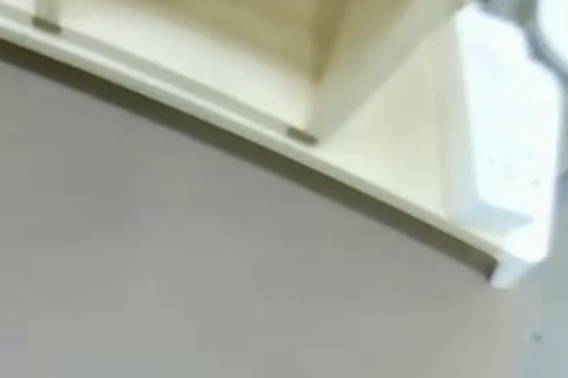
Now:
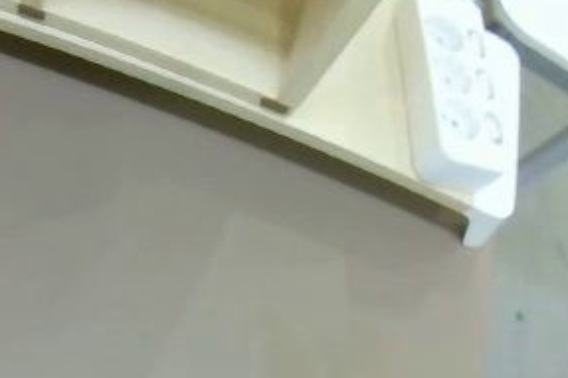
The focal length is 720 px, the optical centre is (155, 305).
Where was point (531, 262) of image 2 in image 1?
[552, 282]
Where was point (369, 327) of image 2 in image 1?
[389, 373]
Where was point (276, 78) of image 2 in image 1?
[305, 106]
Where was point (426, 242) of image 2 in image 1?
[452, 280]
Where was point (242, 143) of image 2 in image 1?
[266, 172]
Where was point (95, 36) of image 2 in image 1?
[114, 54]
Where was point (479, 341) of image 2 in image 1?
out of view
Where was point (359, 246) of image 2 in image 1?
[384, 286]
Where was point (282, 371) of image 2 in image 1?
out of view
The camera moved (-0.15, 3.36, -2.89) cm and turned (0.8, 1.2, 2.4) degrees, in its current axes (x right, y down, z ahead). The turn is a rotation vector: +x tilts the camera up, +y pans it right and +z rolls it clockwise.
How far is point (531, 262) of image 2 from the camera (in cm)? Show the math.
In image 1: (552, 282)
Lens distortion: too large to triangulate
Depth by eye ≈ 171.0 cm
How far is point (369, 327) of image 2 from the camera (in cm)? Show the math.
In image 1: (389, 373)
Lens distortion: too large to triangulate
Depth by eye ≈ 55.2 cm
